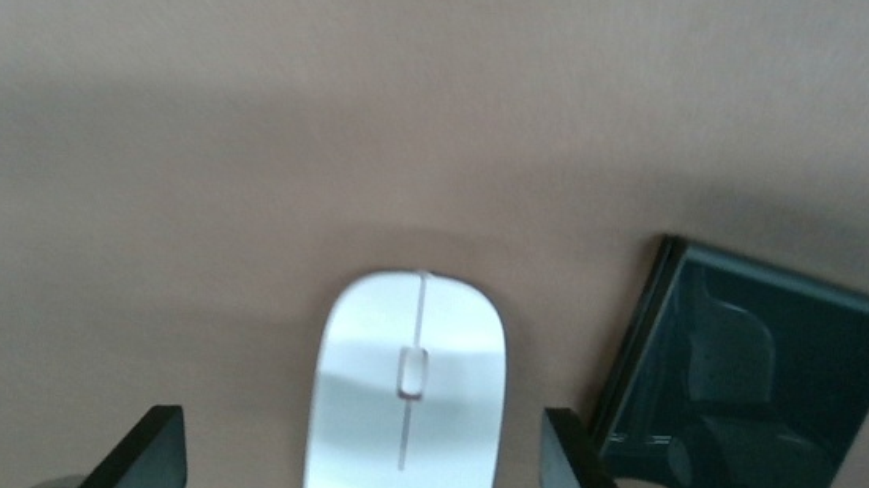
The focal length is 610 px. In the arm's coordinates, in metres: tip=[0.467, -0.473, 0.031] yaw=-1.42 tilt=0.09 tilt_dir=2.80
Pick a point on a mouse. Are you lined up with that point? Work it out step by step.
Mouse: at (405, 422)
Where the gripper would land: (369, 415)
Error right in the image ~ 0.011 m
Error up in the image ~ -0.002 m
Image right, in the arm's axes = (cos(yaw), sin(yaw)) = (cos(-1.42), sin(-1.42)) = (0.150, -0.989)
Image up, in the arm's axes = (-sin(yaw), cos(yaw)) = (0.989, 0.150)
Move = error right * image right + error up * image up = 0.011 * (0.150, -0.989) + (-0.002) * (0.989, 0.150) = (0.000, -0.011) m
Target = tip + move = (0.467, -0.473) + (0.000, -0.011) = (0.467, -0.484) m
Distance to move = sqrt(0.000**2 + (-0.011)**2) = 0.011 m
Lined up (within 0.02 m)? 0.011 < 0.02, so yes
